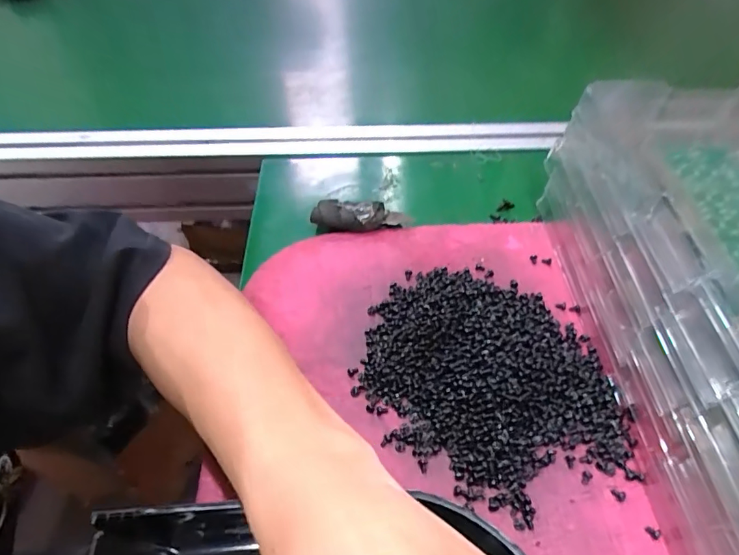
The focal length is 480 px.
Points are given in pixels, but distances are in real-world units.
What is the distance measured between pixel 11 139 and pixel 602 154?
0.514 m

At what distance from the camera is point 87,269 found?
0.261 m

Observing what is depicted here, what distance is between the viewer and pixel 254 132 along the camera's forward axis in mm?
447

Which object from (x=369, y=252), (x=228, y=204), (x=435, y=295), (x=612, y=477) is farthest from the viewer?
(x=228, y=204)

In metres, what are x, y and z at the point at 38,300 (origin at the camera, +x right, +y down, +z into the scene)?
(-0.164, 0.011, 0.237)

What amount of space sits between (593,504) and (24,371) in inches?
11.59

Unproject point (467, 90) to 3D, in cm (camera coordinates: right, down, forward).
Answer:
(18.9, -36.2, 92.8)

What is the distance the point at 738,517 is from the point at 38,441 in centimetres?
36.7

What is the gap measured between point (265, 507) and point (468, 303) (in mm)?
175

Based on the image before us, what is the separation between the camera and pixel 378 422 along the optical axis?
0.262 m

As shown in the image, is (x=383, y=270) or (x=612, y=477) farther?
(x=383, y=270)

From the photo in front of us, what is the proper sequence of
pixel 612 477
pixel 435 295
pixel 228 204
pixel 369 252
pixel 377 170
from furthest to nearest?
pixel 228 204 > pixel 377 170 > pixel 369 252 > pixel 435 295 > pixel 612 477

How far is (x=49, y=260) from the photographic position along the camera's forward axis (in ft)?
0.830

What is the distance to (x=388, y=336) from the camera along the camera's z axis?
0.943ft

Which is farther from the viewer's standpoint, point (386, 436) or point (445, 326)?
point (445, 326)

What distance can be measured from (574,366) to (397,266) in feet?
0.409

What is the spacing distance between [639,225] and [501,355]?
0.328ft

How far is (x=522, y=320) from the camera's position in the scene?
290 mm

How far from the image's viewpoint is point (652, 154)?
0.276m

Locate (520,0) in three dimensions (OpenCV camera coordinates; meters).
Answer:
(0.256, -0.467, 0.812)

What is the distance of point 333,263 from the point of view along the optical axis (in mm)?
325

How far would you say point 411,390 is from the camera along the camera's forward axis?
0.266 meters
